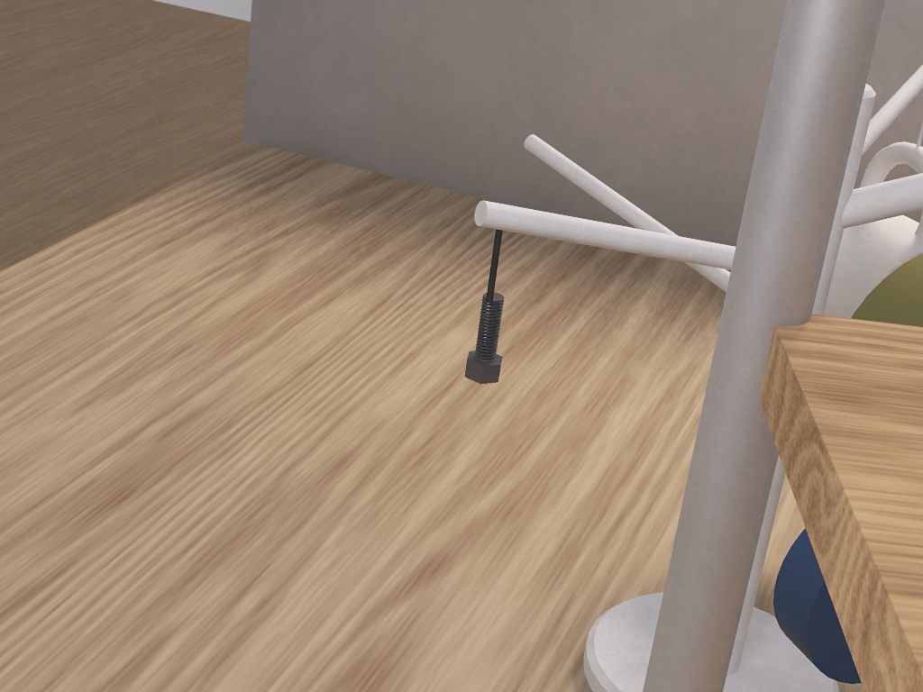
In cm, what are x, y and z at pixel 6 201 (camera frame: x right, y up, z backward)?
(-100.4, 31.9, -347.0)

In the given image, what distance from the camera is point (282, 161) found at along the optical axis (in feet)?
4.187

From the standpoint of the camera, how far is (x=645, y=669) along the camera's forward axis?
2.218ft

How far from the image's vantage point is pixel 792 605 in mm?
497

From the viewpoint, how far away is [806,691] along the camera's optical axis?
2.218ft

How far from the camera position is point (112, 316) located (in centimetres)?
96.7

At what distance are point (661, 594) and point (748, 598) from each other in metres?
0.074

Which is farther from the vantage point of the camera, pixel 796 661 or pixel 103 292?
pixel 103 292

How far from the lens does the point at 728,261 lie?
59.1 centimetres

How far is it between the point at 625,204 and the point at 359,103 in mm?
623

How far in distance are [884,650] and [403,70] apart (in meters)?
1.036

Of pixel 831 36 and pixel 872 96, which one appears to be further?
pixel 872 96

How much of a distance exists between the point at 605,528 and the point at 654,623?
0.342 feet

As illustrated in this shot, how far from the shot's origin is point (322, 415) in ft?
2.895

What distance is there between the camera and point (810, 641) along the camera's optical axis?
1.623 feet

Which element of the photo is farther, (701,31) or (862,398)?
(701,31)

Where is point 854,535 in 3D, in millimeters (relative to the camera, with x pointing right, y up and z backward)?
(67, -32, -266)

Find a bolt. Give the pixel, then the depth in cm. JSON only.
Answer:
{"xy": [485, 355], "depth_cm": 57.0}
